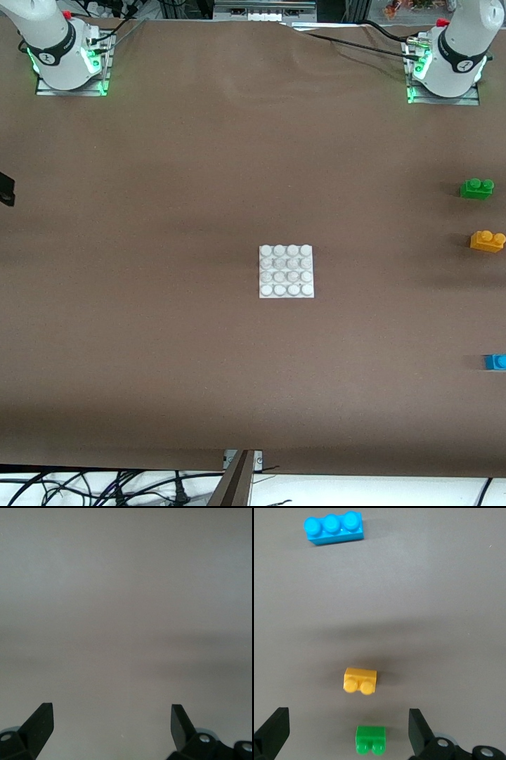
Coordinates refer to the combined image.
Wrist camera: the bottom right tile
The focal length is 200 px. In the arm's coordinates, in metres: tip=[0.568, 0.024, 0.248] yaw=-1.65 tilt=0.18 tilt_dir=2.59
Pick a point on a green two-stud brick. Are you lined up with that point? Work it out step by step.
Green two-stud brick: pixel (371, 740)
Where the gripper would land: (367, 636)
Gap right in the picture: about 0.007 m
Gap up in the picture: about -0.212 m
Picture right, in the arm's axes = (cos(yaw), sin(yaw)) = (cos(-1.65), sin(-1.65)) = (-0.079, -0.997)
Picture up, in the arm's axes = (-sin(yaw), cos(yaw)) = (0.997, -0.079)
Move = gap right * picture right + gap up * picture up = 0.007 * (-0.079, -0.997) + (-0.212) * (0.997, -0.079) = (-0.212, 0.010) m
Goal = tip + move = (0.568, 0.024) + (-0.212, 0.010) = (0.356, 0.034) m
Distance to move = sqrt((-0.212)^2 + 0.010^2) = 0.212 m
Lined up (within 0.02 m)? 0.212 >= 0.02, so no
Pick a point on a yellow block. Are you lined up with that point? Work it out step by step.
Yellow block: pixel (360, 680)
Where the gripper would land: (367, 636)
Gap right in the picture: about -0.014 m
Gap up in the picture: about -0.078 m
Picture right, in the arm's axes = (cos(yaw), sin(yaw)) = (cos(-1.65), sin(-1.65)) = (-0.079, -0.997)
Picture up, in the arm's axes = (-sin(yaw), cos(yaw)) = (0.997, -0.079)
Move = gap right * picture right + gap up * picture up = -0.014 * (-0.079, -0.997) + (-0.078) * (0.997, -0.079) = (-0.077, 0.020) m
Goal = tip + move = (0.568, 0.024) + (-0.077, 0.020) = (0.491, 0.044) m
Distance to move = sqrt((-0.077)^2 + 0.020^2) = 0.080 m
Lined up (within 0.02 m)? 0.080 >= 0.02, so no
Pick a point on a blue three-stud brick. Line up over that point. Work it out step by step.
Blue three-stud brick: pixel (334, 528)
Where the gripper would land: (367, 636)
Gap right in the picture: about -0.049 m
Gap up in the picture: about 0.192 m
Picture right, in the arm's axes = (cos(yaw), sin(yaw)) = (cos(-1.65), sin(-1.65)) = (-0.079, -0.997)
Picture up, in the arm's axes = (-sin(yaw), cos(yaw)) = (0.997, -0.079)
Move = gap right * picture right + gap up * picture up = -0.049 * (-0.079, -0.997) + 0.192 * (0.997, -0.079) = (0.195, 0.034) m
Goal = tip + move = (0.568, 0.024) + (0.195, 0.034) = (0.763, 0.058) m
Distance to move = sqrt(0.195^2 + 0.034^2) = 0.198 m
Lined up before moving (within 0.02 m)? 0.198 >= 0.02, so no
